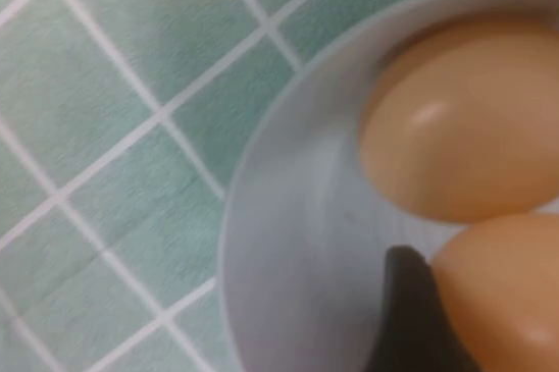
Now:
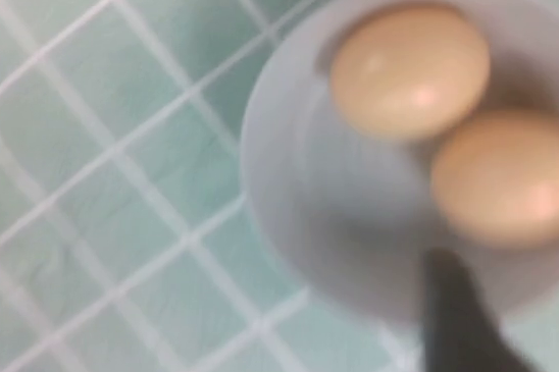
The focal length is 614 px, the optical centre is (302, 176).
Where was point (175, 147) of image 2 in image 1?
[144, 191]
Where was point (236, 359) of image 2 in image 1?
out of view
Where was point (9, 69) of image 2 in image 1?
out of view
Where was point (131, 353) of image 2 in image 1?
out of view
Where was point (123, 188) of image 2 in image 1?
[76, 245]
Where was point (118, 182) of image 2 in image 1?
[69, 238]
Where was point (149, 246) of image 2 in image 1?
[113, 324]
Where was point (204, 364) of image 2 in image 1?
out of view
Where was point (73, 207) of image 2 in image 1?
[12, 269]
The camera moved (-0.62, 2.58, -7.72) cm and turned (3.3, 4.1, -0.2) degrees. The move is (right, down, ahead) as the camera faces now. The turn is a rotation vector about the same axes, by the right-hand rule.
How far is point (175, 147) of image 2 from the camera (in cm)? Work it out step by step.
Match in image 1: (144, 191)
Lens distortion: small
With the camera's turn undone = (144, 191) rotated by (-3.3, -4.1, 0.2) degrees = (95, 227)
Parallax in x = 95 - 175 = -80 px
Pixels from centre = 95 - 302 = -207 px
Depth = (focal length * move right - pixels from centre * move ahead) / parallax = (614 * (-0.62) - (-207) * (-7.72)) / (-80) = (-380.68 - 1598.04) / (-80) = -1978.72 / (-80) = 24.7 cm
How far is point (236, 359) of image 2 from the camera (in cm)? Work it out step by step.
Match in image 1: out of view, so can't triangulate
Estimated depth ~ 25.2 cm
